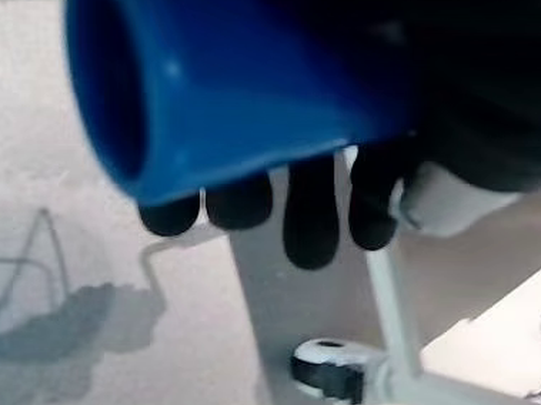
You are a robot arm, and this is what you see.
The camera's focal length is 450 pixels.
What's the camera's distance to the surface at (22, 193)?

approximately 0.477 meters

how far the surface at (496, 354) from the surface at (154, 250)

approximately 0.664 meters

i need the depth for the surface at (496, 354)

approximately 0.795 meters

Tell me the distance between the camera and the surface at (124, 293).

approximately 0.505 meters

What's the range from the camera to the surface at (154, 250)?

approximately 0.531 meters

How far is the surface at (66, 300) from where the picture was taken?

approximately 0.476 meters

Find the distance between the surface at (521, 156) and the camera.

approximately 0.077 meters

